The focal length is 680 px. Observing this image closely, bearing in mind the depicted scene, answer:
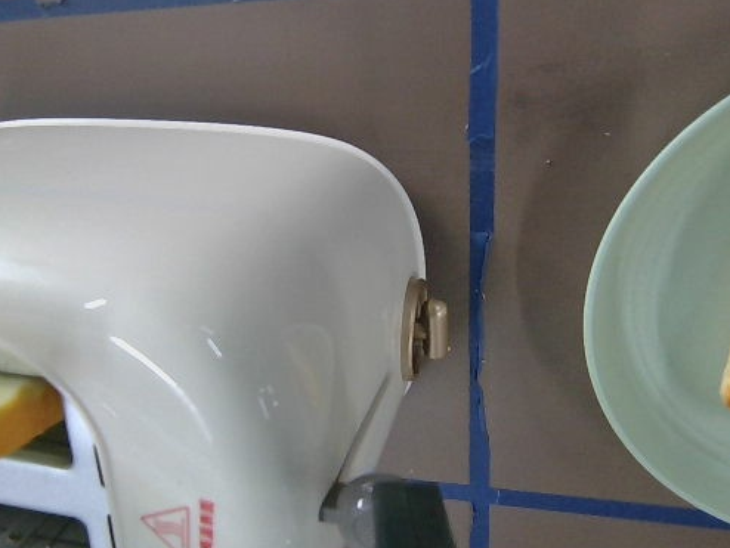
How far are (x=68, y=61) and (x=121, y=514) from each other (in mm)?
216

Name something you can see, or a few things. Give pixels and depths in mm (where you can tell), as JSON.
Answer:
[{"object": "brass knob", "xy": [423, 330], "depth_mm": 256}, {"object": "clear lever", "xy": [352, 502]}]

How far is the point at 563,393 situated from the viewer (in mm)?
304

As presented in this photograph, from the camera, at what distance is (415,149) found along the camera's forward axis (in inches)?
10.91

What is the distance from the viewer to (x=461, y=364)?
1.020ft

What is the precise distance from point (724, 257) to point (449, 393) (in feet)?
0.424

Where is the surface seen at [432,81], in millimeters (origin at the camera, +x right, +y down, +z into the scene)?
(26, -75, 265)

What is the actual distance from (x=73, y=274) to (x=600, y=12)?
7.72 inches

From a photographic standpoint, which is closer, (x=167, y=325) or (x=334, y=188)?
(x=167, y=325)

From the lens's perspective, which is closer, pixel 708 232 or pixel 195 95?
pixel 708 232

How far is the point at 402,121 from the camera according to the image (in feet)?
0.900

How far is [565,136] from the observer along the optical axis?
0.261 metres

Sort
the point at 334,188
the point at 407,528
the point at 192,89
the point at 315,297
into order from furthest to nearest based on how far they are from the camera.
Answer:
the point at 192,89 → the point at 334,188 → the point at 315,297 → the point at 407,528

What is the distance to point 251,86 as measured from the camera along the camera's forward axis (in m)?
0.284

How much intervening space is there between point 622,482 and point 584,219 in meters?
0.129

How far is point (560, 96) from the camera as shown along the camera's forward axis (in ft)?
0.840

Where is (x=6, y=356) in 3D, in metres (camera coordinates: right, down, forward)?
(-0.084, 0.019, 0.159)

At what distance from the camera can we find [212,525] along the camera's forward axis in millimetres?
156
